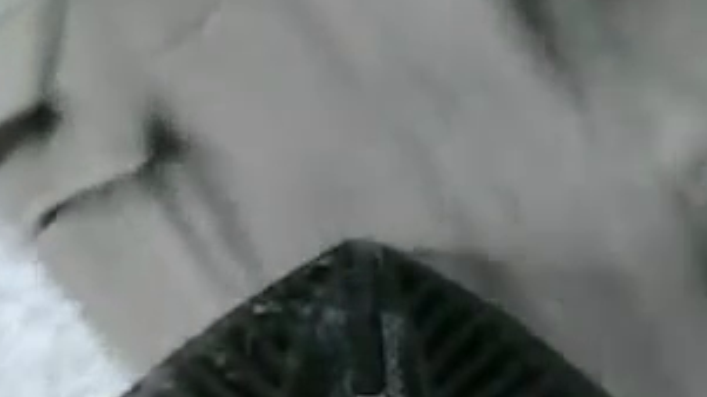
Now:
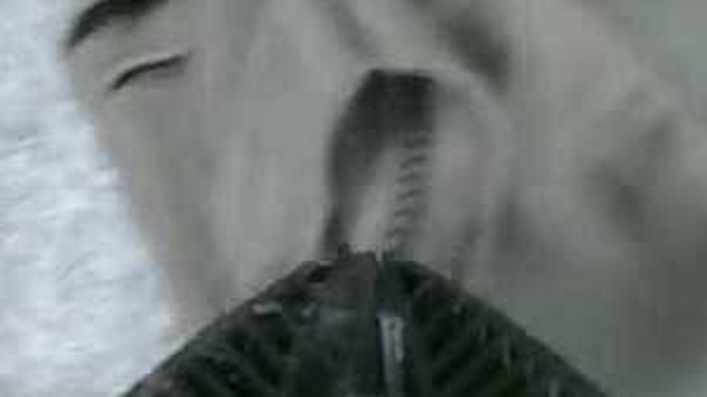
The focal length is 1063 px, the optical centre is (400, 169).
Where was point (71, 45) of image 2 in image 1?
out of view
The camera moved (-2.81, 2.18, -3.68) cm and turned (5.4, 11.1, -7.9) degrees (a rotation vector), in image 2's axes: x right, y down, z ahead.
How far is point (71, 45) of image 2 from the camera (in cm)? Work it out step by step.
Same point in image 1: out of view, so can't triangulate
Depth by eye ≈ 15.5 cm
